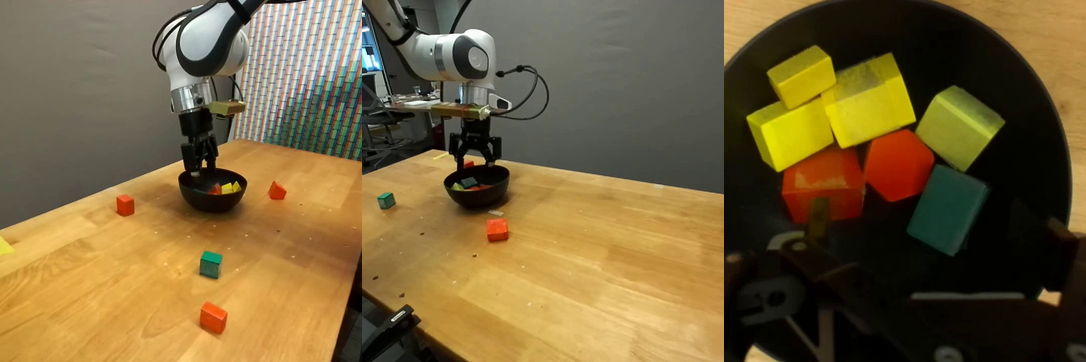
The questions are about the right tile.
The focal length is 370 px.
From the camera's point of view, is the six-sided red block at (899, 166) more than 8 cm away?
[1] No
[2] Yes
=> 2
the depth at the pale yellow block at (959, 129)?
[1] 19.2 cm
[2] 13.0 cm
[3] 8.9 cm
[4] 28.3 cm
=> 1
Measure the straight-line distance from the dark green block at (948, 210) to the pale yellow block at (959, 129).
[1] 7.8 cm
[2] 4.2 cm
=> 2
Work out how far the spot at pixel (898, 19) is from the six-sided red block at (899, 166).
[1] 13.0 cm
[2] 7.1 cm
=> 2
